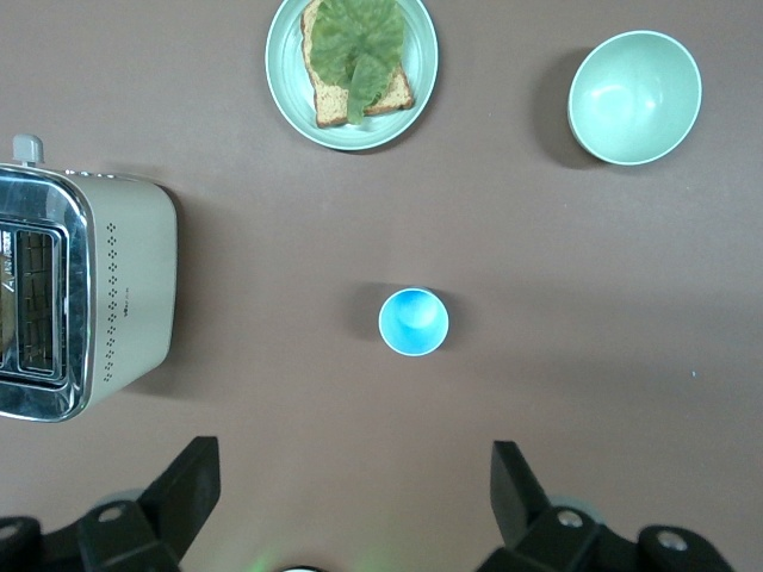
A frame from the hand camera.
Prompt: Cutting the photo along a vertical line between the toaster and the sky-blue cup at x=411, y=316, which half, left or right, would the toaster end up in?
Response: left

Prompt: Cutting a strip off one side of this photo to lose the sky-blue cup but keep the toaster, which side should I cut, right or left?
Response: right

